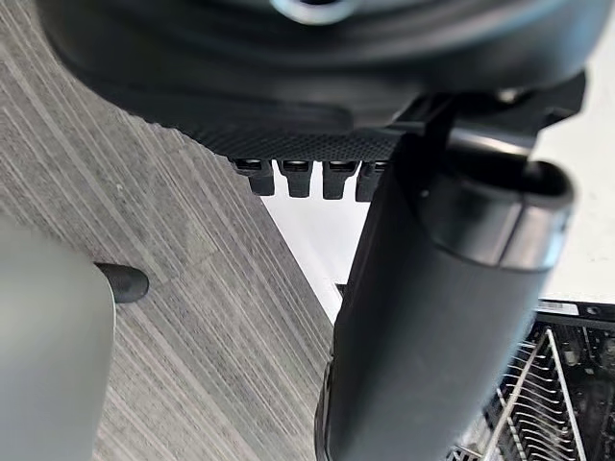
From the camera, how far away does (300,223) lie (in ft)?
2.06

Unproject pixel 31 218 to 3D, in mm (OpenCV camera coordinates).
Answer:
(-473, -42, 457)

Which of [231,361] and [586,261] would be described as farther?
[231,361]

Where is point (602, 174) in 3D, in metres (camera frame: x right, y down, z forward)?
(0.236, -0.059, 0.243)

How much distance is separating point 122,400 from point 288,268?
16.29 inches

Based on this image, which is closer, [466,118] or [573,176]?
[466,118]

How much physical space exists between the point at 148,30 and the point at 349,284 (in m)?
0.05

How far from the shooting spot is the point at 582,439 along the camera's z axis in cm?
41.5

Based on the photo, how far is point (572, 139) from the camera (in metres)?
0.24

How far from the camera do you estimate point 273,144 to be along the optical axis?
0.261 feet

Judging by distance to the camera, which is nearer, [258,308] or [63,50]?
[63,50]

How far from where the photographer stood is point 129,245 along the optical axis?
535 mm

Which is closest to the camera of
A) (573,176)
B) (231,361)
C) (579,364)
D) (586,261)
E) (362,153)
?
(362,153)

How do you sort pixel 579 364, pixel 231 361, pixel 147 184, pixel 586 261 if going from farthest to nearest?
1. pixel 231 361
2. pixel 147 184
3. pixel 579 364
4. pixel 586 261

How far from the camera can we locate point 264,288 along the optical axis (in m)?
0.69

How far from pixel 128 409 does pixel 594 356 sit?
73.0cm

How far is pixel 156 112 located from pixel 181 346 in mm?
630

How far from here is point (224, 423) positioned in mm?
626

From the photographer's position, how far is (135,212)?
0.54m

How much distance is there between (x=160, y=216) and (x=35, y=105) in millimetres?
255

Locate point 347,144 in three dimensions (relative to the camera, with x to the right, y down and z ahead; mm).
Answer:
(6, -26, 75)

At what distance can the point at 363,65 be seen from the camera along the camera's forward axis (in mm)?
41

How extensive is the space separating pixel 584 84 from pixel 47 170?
662mm
